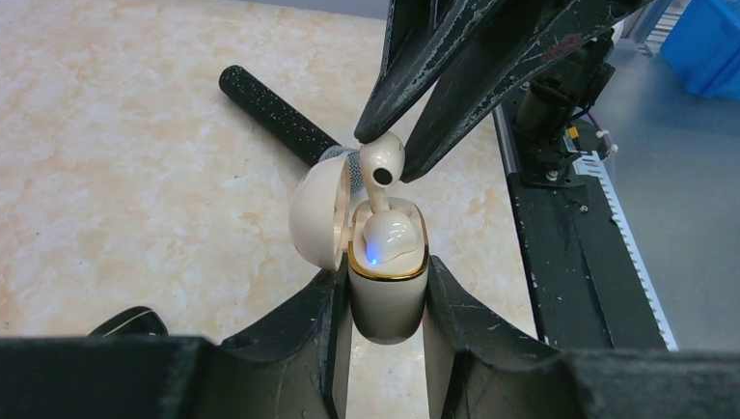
For this image, determine the depth of the spot at (310,89). I need it in centimetres. Leave out the unit.
55.7

how far is the spot at (647,62) from the black microphone @ (273,111) in real life
I need it in centimetres. Leave out the unit.
64.6

Estimate the camera's range to the spot at (327,193). I need it in centimetres. Leave out the unit.
10.6

How far does the black microphone @ (273,111) lie from the point of view of this shot? I need it in centimetres. Leave out the unit.
47.0

Nearer to camera: the spot at (572,265), or the spot at (647,62)?
spot at (572,265)

Let me know the depth of the spot at (76,21). I need it in centimetres. Leave out the unit.
59.6

Is the spot at (248,262) more than 80 cm from where the picture was taken? (Y/N)
N

